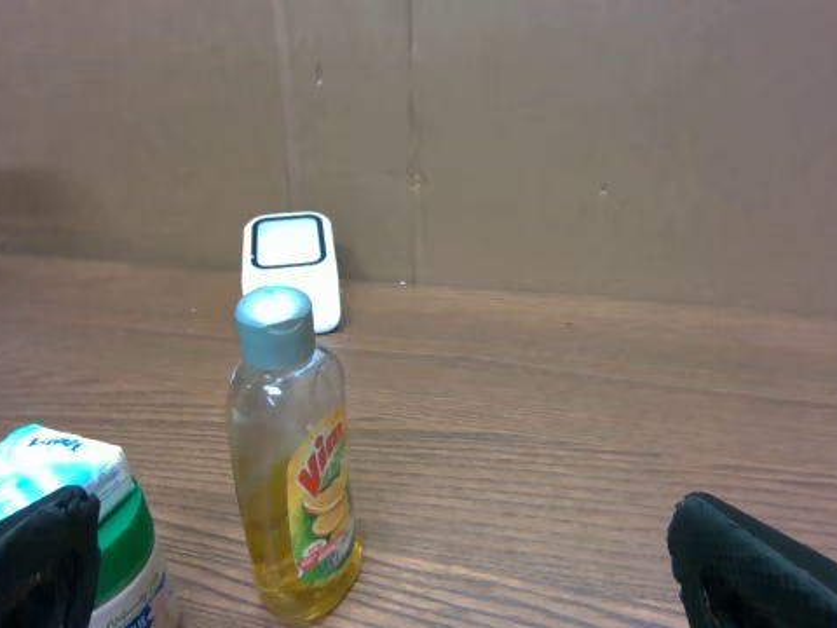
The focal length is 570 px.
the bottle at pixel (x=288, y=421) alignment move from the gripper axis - Left by 0.047 metres / down by 0.067 metres
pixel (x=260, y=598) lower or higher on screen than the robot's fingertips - Lower
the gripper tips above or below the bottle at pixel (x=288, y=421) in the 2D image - Below
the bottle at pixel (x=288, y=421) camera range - 0.233 metres
